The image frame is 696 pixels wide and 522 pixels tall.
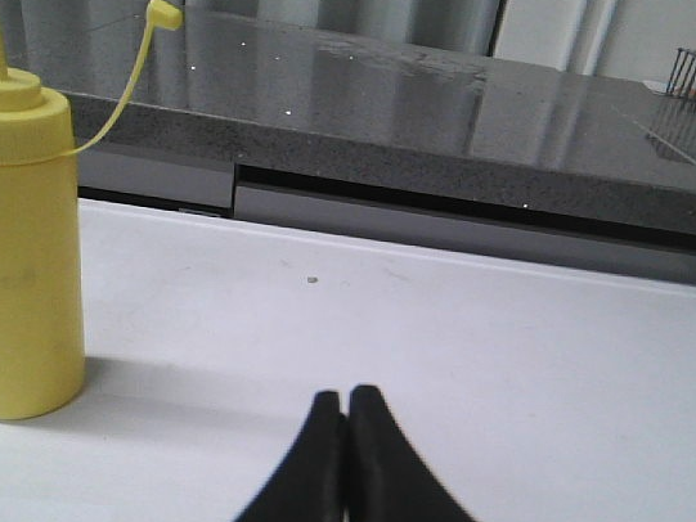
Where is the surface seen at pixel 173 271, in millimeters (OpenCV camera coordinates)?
(-136, 9, 494)

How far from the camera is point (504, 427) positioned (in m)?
0.39

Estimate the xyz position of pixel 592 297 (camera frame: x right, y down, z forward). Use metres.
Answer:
(0.215, 0.032, 0.561)

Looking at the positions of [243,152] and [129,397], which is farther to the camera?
[243,152]

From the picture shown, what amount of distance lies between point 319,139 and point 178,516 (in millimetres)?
339

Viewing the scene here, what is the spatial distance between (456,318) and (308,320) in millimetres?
119

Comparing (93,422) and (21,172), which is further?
(93,422)

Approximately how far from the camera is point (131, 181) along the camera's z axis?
1.925 ft

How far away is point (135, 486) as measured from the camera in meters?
0.31

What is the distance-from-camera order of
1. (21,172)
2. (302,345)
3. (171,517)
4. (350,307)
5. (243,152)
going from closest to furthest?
(21,172) → (171,517) → (302,345) → (350,307) → (243,152)

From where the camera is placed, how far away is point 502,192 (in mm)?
562

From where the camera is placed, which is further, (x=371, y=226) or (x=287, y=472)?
(x=371, y=226)

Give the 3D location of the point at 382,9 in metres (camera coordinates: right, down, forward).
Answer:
(0.060, -0.435, 1.105)

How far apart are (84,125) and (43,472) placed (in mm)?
335

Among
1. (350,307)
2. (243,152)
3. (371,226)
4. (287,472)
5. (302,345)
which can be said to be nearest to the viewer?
(287,472)

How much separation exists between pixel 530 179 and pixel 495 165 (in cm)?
3.4

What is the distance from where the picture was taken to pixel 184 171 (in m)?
0.58

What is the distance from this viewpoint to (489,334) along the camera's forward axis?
0.48 metres

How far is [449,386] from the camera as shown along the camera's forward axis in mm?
418

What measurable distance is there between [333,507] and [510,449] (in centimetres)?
32.0

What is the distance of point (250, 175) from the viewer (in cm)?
58.4

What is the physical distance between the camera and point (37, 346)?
0.32 metres

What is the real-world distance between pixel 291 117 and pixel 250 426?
1.026 ft
